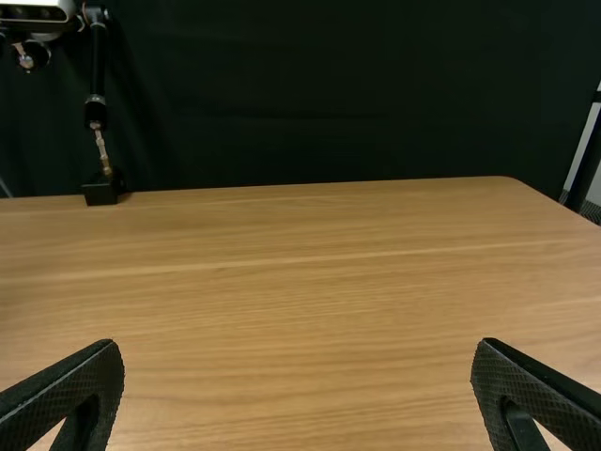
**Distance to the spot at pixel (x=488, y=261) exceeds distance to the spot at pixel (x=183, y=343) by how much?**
Approx. 4.3 inches

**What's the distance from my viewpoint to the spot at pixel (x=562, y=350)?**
Approx. 12.1 inches

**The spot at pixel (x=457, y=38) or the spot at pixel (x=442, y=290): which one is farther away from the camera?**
The spot at pixel (x=457, y=38)

